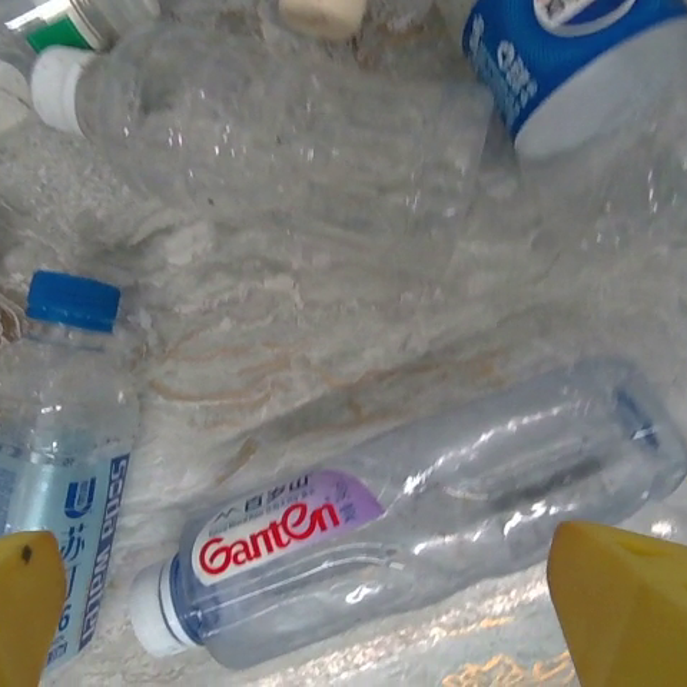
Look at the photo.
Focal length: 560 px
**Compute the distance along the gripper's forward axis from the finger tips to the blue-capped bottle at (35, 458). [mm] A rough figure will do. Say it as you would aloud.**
Eighty-two millimetres.

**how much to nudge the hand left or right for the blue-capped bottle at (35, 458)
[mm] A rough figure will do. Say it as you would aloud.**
Left by eighty-nine millimetres.

